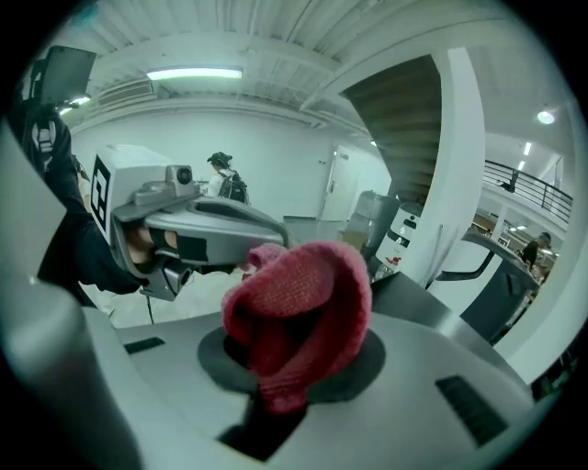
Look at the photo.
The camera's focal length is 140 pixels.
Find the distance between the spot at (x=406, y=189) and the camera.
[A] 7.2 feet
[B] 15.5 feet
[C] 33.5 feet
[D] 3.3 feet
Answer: [A] 7.2 feet
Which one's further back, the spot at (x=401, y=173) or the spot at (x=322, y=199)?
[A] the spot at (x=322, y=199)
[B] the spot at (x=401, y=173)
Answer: [A] the spot at (x=322, y=199)
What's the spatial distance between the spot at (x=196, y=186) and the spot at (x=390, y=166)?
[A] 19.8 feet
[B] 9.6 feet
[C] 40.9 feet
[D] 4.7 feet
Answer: [B] 9.6 feet
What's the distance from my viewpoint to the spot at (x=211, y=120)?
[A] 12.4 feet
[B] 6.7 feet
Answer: [B] 6.7 feet
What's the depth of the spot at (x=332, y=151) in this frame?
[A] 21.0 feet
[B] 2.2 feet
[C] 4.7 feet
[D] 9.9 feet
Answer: [D] 9.9 feet
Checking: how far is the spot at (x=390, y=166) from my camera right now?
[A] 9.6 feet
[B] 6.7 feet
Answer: [B] 6.7 feet
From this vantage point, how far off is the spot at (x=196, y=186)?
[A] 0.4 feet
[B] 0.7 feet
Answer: [A] 0.4 feet
